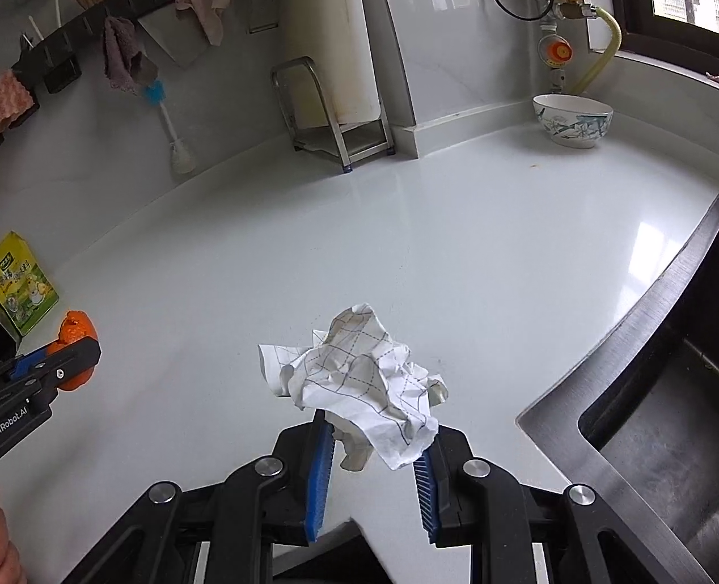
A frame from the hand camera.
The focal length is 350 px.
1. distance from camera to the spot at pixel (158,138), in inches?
The spot at pixel (158,138) lies at roughly 19.1 inches from the camera.
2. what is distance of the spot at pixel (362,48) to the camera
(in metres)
The estimated depth of the spot at pixel (362,48) from the camera is 0.302 metres.
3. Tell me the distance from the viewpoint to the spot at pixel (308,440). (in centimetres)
The camera is separated from the spot at pixel (308,440) by 8.7 centimetres.
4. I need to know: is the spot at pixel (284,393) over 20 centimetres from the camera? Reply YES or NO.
NO
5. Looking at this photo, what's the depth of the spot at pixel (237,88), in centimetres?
The spot at pixel (237,88) has a depth from the camera of 50.0 centimetres.
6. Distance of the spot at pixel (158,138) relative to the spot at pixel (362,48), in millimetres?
As the crow flies, the spot at pixel (362,48) to the spot at pixel (158,138) is 390 millimetres.
